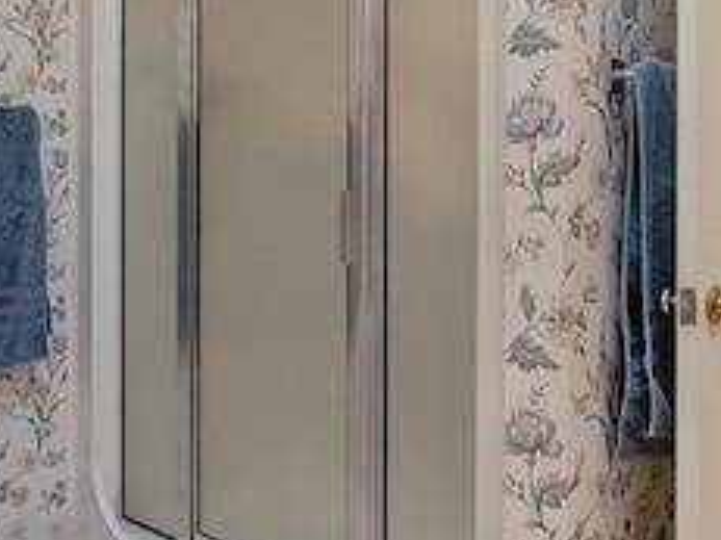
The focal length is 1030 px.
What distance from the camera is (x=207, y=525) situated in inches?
106

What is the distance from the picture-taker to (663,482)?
196cm

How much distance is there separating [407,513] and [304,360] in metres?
0.43

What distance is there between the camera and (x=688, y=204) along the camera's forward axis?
1.62 m

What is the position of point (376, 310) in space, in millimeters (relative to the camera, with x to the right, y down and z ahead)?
(32, 86, 2259)

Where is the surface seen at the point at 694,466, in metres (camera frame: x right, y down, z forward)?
(0.52, 0.30, 1.64)

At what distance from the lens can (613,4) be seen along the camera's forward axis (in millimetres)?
1740

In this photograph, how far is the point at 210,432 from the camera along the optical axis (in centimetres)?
266

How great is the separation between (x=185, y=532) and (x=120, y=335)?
22.7 inches

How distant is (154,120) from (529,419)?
58.4 inches

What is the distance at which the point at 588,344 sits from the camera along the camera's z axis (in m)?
1.73

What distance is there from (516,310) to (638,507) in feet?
1.45

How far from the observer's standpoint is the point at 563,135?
168 centimetres

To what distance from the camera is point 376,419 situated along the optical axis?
228 cm

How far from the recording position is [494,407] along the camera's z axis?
6.14ft

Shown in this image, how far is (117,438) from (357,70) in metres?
1.32

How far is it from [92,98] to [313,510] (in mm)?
1272

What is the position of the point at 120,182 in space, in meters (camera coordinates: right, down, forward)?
(-0.68, -0.25, 2.88)
